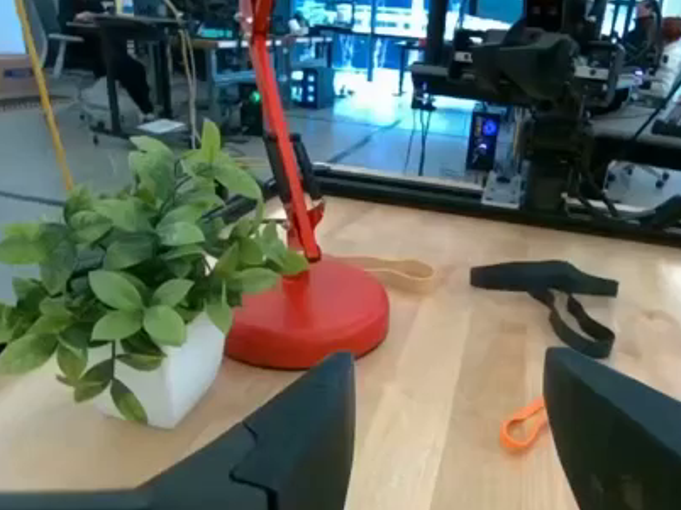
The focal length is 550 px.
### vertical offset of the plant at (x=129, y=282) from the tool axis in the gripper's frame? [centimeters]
down by 3.7 centimeters

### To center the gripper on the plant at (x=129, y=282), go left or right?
left

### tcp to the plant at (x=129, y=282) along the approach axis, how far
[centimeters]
around 14.2 centimeters

